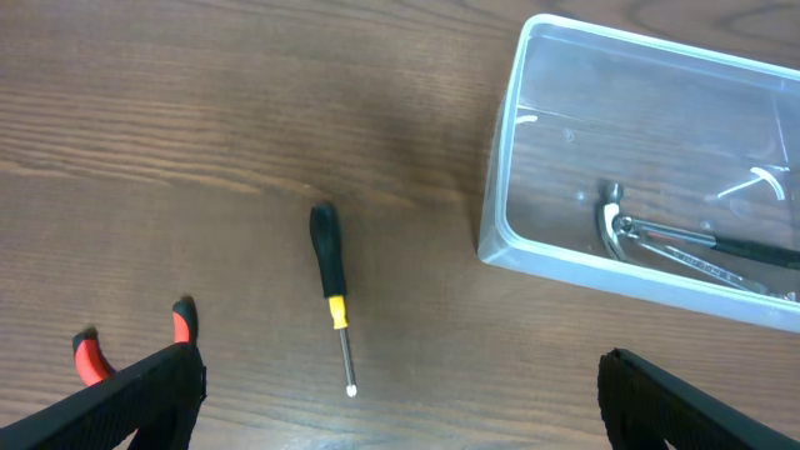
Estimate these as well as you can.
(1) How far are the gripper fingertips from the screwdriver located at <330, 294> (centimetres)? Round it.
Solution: about 22 cm
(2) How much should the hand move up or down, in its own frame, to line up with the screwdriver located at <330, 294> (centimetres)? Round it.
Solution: 11 cm down
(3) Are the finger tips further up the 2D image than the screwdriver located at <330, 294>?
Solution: no
